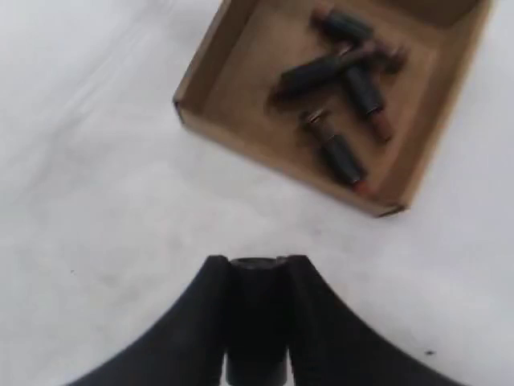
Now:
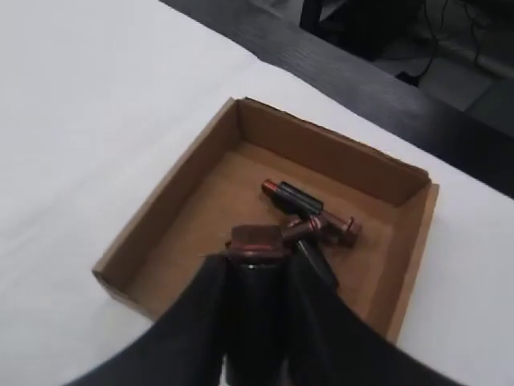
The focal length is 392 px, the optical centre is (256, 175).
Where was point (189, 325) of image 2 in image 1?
on the gripper
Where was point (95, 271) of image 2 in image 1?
[175, 100]
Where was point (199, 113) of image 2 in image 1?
out of view
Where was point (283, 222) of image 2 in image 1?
[333, 51]
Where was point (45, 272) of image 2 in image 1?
[121, 105]
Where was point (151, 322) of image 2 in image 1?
[221, 144]
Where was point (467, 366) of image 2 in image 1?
[494, 169]
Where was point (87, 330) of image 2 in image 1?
[168, 151]
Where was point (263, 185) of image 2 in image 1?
[310, 15]
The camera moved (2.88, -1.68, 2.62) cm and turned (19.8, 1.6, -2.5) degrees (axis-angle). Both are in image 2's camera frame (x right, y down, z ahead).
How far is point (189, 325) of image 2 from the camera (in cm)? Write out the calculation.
Same point in image 1: it moves with the camera, so can't triangulate
Estimated depth ≈ 7.9 cm
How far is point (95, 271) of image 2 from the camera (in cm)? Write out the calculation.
Same point in image 1: (175, 100)
Lens distortion: small
Corrected for the turn = (175, 100) rotated by (-19.8, -1.6, 2.5) degrees = (164, 233)
Shift in x = 164 - 95 = 69 px
Pixels from centre = 164 - 256 = -92 px
Depth = (focal length * move right - pixels from centre * move ahead) / shift = (392 * 2.88 - (-92) * 2.62) / 69 = (1128.96 - (-241.04)) / 69 = 1370 / 69 = 19.9 cm
